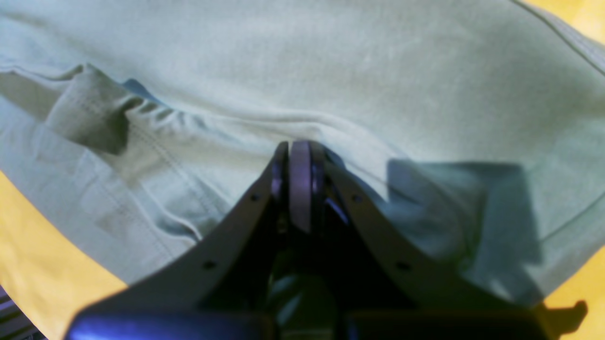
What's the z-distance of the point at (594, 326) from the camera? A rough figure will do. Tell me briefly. Depth: 9 cm.
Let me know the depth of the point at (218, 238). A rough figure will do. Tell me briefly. Somewhere near 7 cm.
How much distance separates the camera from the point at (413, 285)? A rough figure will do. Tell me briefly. 5 cm from the camera.
